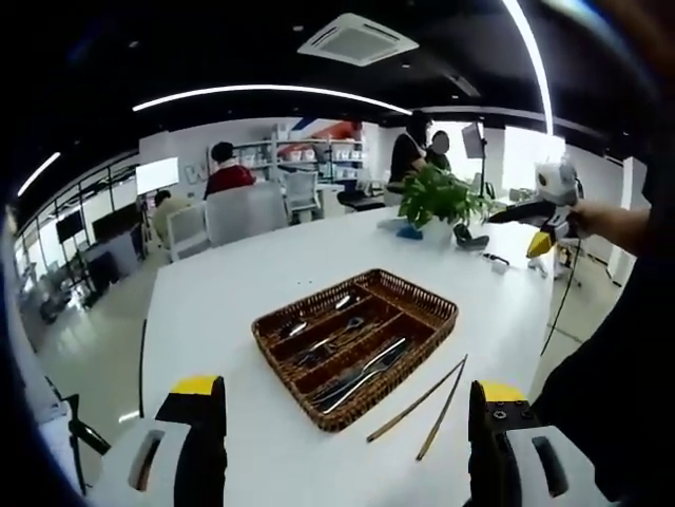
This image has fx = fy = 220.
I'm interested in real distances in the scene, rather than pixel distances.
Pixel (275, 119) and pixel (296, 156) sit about 1.0 meters from each other.
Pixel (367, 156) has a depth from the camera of 5.4 meters.
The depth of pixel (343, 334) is 0.4 meters.
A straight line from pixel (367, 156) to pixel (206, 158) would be 4.0 meters long.
